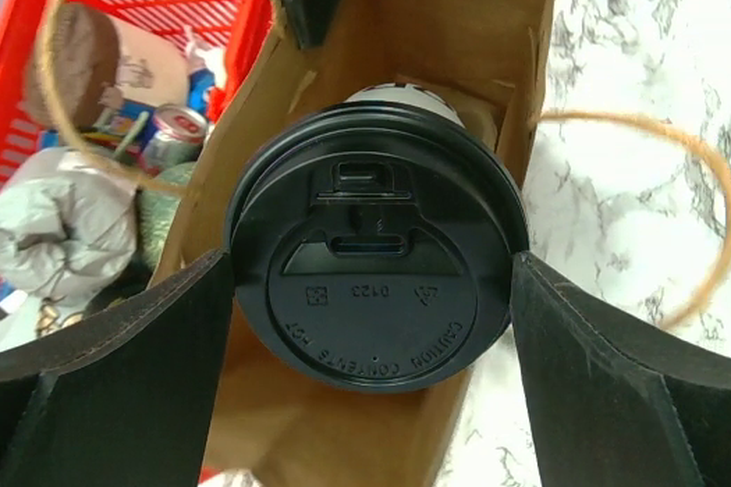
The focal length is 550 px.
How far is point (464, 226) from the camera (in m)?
0.139
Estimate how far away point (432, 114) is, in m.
0.141
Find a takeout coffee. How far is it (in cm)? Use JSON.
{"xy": [376, 267], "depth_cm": 14.5}
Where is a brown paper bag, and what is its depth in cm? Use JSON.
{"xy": [471, 10], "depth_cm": 27.6}
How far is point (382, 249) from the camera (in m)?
0.144
